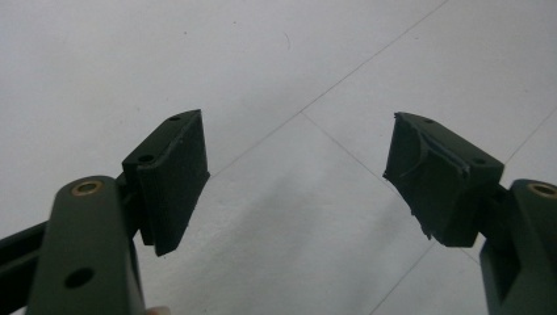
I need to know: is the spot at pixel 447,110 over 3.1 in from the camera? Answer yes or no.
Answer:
Yes.
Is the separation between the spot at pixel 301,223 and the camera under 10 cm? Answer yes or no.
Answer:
No.
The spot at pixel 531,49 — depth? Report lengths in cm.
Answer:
17.1 cm.
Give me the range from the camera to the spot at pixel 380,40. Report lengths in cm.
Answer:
18.5 cm.
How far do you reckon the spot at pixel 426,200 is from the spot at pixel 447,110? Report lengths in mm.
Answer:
89 mm.
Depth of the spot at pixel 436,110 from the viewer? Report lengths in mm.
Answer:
155 mm.
